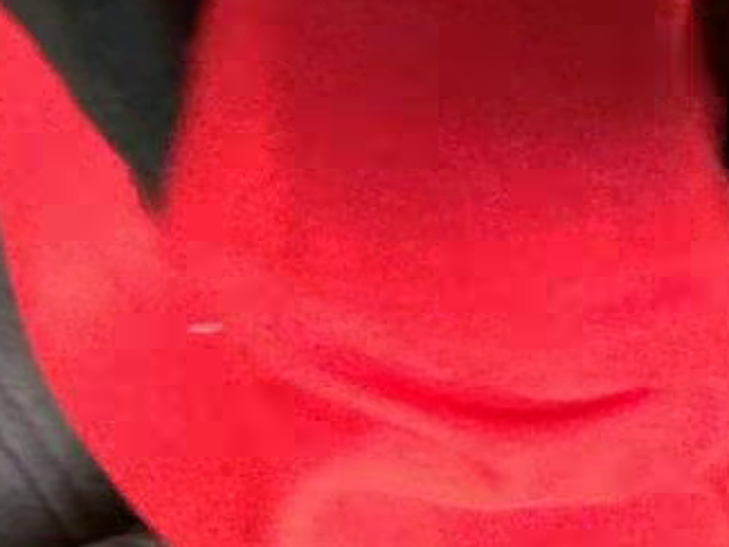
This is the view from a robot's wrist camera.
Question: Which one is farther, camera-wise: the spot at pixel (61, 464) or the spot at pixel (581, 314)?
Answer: The spot at pixel (61, 464).

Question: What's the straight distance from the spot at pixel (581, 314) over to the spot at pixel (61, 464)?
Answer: Roughly 14.0 centimeters.

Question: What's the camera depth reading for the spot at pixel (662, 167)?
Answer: Roughly 6.6 centimeters.

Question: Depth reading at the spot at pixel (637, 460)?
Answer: Roughly 8.5 centimeters.

